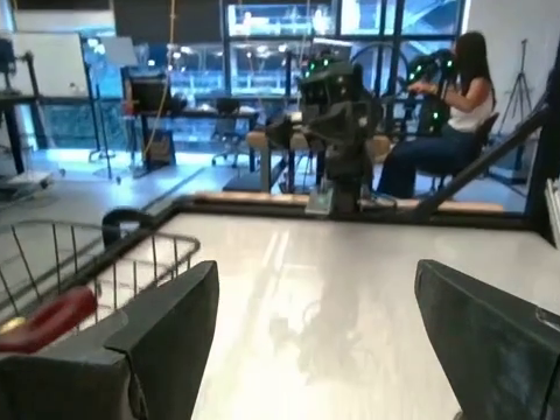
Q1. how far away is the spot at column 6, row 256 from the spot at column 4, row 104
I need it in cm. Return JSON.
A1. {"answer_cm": 186.4}

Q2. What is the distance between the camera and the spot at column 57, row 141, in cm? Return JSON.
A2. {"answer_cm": 430.6}

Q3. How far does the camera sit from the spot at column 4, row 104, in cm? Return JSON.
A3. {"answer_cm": 351.4}

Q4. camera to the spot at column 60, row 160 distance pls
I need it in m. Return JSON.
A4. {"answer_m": 4.321}

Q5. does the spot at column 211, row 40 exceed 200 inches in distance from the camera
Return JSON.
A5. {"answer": false}

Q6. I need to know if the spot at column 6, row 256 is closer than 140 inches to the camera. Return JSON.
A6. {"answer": true}

